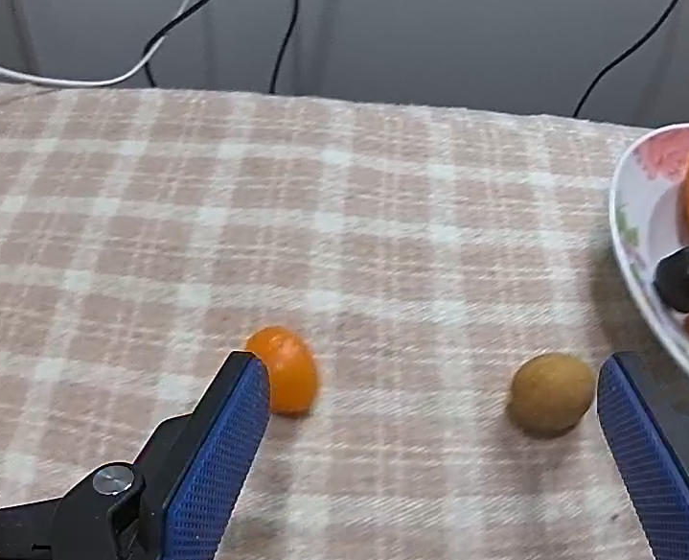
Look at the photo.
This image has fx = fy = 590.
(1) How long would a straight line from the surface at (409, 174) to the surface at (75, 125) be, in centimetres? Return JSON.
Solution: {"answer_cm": 16.7}
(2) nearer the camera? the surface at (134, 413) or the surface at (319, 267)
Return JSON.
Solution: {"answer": "surface at (134, 413)"}
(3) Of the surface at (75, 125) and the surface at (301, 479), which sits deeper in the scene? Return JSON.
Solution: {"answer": "surface at (75, 125)"}
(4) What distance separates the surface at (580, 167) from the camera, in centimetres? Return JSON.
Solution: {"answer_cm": 27.3}
